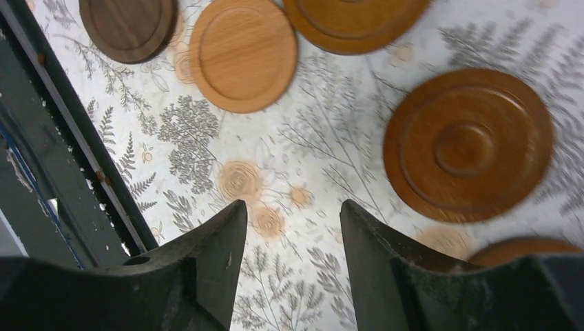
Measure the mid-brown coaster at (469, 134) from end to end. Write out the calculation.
Physical size ≈ 10.5 cm
Opposite edges: (434, 78), (501, 211)
Size in the image = √((501 - 434)² + (211 - 78)²) = 149 px
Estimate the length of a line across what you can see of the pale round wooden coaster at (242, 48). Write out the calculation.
Physical size ≈ 8.8 cm
Opposite edges: (189, 56), (297, 56)
Size in the image = 297 - 189 = 108 px
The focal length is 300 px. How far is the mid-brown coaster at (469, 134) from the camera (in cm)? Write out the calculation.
Depth = focal length × physical size / size in the image = 300 × 10.5 / 149 = 21.1 cm
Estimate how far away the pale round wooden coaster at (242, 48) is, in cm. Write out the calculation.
Depth = focal length × physical size / size in the image = 300 × 8.8 / 108 = 24.4 cm
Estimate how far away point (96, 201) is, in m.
0.295
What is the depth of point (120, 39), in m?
0.250
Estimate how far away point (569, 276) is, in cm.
3.2
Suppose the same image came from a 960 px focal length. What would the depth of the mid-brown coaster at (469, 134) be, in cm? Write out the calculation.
Depth = focal length × physical size / size in the image = 960 × 10.5 / 149 = 67.7 cm
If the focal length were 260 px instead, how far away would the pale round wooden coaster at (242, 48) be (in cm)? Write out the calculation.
Depth = focal length × physical size / size in the image = 260 × 8.8 / 108 = 21.2 cm
